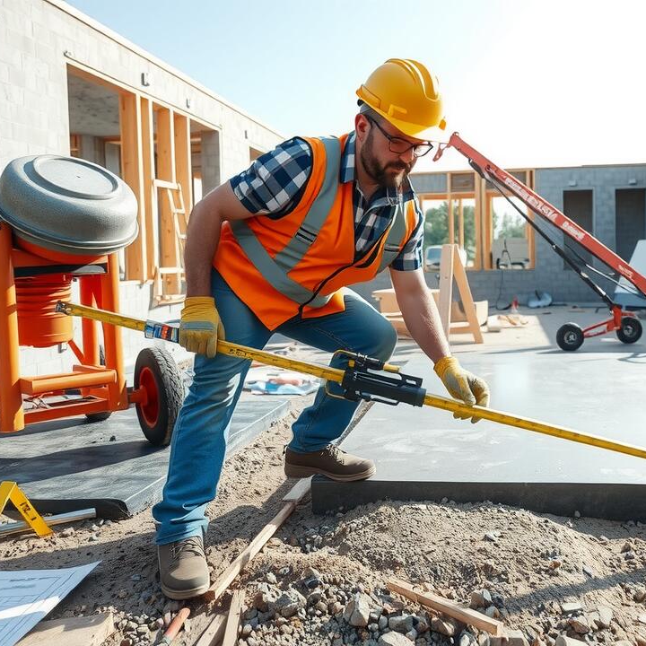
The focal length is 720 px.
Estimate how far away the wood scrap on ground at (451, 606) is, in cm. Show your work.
Edges: (386, 581), (504, 632)
Physical size ≈ 34.2 cm
Size in pixels = sqrt((504 - 386)^2 + (632 - 581)^2) = 129 px
Depth = focal length * physical size / size in pixels = 720 * 34.2 / 129 = 190.9 cm
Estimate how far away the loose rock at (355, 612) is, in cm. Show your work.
Edges: (358, 592), (358, 628)
Physical size ≈ 9.6 cm
Size in pixels = 628 - 592 = 36 px
Depth = focal length * physical size / size in pixels = 720 * 9.6 / 36 = 192.0 cm
